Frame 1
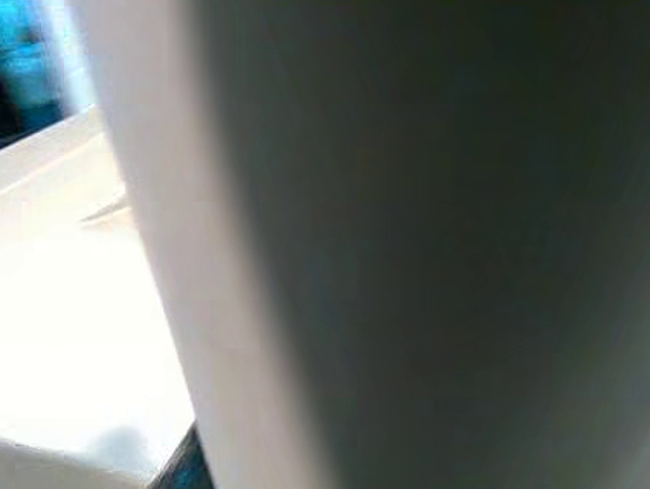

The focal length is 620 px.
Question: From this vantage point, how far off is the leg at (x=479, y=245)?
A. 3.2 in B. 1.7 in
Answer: B

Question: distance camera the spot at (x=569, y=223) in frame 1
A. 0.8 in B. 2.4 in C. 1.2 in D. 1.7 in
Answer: D

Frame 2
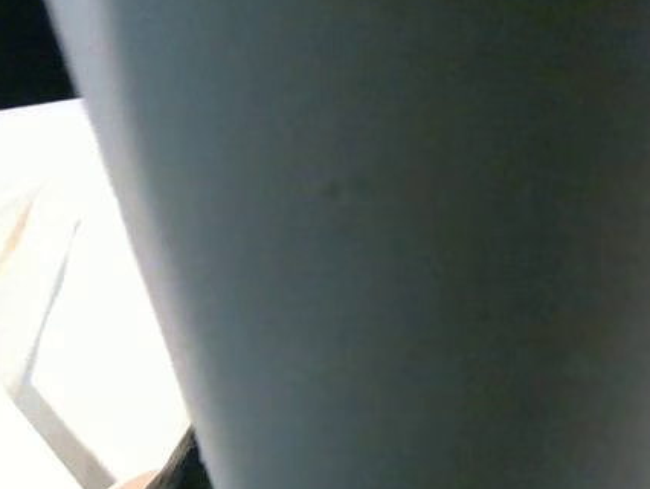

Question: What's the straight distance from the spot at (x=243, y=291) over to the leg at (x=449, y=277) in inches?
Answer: 0.6 in

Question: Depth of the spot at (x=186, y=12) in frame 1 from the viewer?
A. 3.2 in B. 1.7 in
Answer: B

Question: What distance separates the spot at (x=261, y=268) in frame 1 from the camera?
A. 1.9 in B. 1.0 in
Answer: A

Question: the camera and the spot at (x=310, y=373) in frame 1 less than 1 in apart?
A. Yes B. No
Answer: B

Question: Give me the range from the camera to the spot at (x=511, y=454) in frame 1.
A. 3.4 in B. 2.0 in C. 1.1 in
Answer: B

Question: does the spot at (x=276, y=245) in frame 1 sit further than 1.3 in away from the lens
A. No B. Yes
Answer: B

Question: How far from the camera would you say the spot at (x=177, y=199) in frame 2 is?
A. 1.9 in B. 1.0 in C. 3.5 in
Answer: A

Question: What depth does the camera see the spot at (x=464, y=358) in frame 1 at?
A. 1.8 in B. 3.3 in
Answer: A

